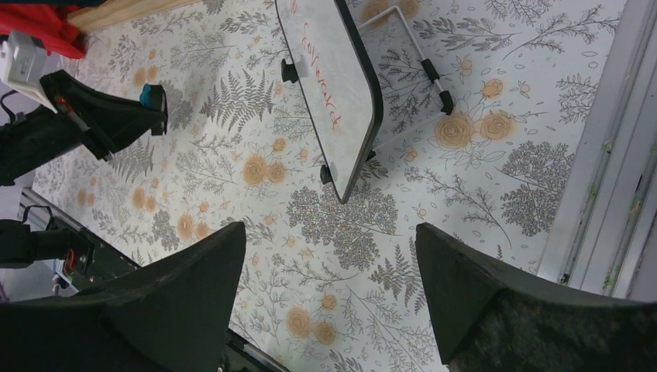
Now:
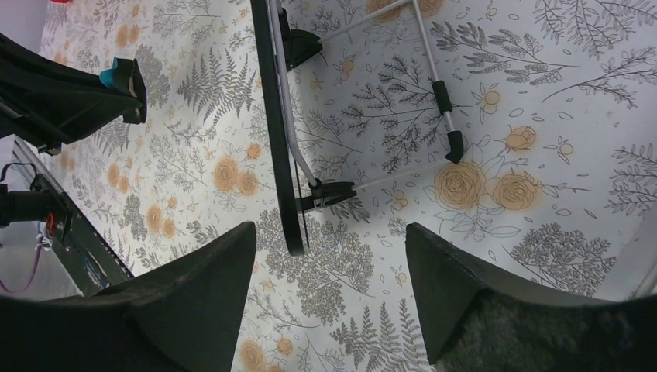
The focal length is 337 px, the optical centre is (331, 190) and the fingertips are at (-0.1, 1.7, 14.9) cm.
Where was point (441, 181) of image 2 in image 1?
[440, 131]
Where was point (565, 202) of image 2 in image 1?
[532, 124]
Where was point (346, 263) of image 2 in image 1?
[374, 214]
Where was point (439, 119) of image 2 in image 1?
[431, 87]
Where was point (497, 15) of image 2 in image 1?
[459, 9]
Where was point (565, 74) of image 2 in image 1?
[514, 39]
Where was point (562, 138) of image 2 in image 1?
[520, 81]
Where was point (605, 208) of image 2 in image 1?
[559, 122]
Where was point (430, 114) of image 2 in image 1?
[423, 85]
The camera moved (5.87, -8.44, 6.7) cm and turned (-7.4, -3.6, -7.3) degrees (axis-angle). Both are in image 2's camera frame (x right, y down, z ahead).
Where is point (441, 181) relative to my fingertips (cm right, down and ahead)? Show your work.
In image 1: (440, 131)
Lens distortion: small
Without the rotation = (440, 131) rotated by (7.4, 3.6, 7.3) degrees = (477, 100)
Parallax in y = 100 - 181 = -81 px
Pixels from centre = 100 - 190 = -90 px
Depth = (focal length * move down - pixels from centre * move ahead) / parallax = (337 * (-8.44) - (-90) * 6.7) / (-81) = (-2844.28 - (-603)) / (-81) = -2241.28 / (-81) = 27.7 cm
Right of the camera = (x - centre x) * depth / focal length = (441 - 331) * 27.7 / 337 = 9.0 cm
Down from the camera = (y - centre y) * depth / focal length = (181 - 190) * 27.7 / 337 = -0.7 cm
Offset = (right, down, depth) - fingertips = (9.0, -0.7, 27.7) - (-0.1, 1.7, 14.9) = (9.1, -2.4, 12.8) cm
Would closing now pinch that exact spot? no
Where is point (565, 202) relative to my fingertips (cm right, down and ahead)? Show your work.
In image 1: (532, 124)
Lens distortion: small
Without the rotation = (532, 124) rotated by (7.4, 3.6, 7.3) degrees = (579, 104)
Parallax in y = 104 - 202 = -98 px
Pixels from centre = 104 - 190 = -86 px
Depth = (focal length * move down - pixels from centre * move ahead) / parallax = (337 * (-8.44) - (-86) * 6.7) / (-98) = (-2844.28 - (-576.2)) / (-98) = -2268.08 / (-98) = 23.1 cm
Right of the camera ≈ 16.3 cm
Down from the camera ≈ 0.9 cm
Offset = (right, down, depth) - fingertips = (16.3, 0.9, 23.1) - (-0.1, 1.7, 14.9) = (16.4, -0.8, 8.2) cm
Would closing now pinch that exact spot? no
